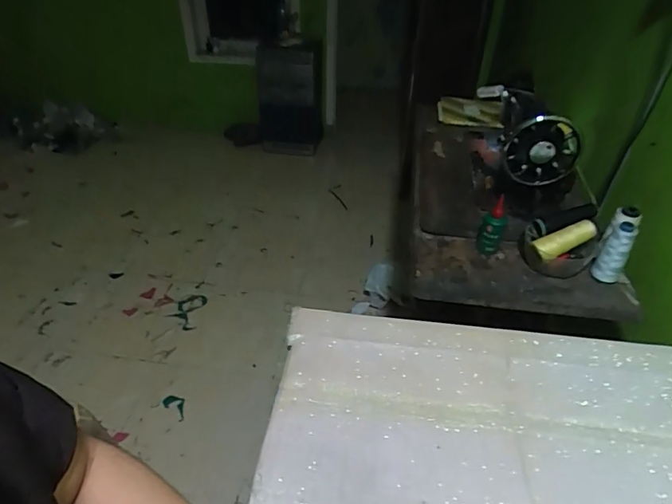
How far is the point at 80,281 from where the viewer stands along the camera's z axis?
1778 mm

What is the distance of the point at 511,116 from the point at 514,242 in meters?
0.291

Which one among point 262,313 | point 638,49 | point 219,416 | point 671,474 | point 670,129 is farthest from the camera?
point 262,313

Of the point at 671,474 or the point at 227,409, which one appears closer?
the point at 671,474

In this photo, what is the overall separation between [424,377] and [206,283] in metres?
1.359

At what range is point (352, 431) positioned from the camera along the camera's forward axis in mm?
599

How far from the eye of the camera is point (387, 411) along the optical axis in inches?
24.57

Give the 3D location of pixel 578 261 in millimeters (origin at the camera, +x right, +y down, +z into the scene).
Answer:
(411, 17, 791)

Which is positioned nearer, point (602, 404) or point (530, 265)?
point (602, 404)

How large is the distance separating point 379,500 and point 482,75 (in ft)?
6.814

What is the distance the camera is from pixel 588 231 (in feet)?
2.639

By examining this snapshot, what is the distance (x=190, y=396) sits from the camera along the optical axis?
4.859 feet

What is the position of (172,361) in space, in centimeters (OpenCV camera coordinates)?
(-56.0, 37.5, 158.3)

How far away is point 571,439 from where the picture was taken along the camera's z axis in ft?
1.933

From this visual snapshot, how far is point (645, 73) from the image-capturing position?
89.0cm

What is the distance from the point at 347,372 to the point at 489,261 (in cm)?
35.7

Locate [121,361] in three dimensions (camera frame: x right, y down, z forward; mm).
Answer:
(-732, 374, 1575)

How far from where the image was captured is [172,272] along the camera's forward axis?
1.896 meters

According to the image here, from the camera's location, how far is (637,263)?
2.728ft

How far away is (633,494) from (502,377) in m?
0.189

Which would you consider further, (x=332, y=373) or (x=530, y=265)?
(x=530, y=265)

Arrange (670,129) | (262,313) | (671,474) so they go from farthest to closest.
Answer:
(262,313)
(670,129)
(671,474)

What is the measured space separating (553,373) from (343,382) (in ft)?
0.973
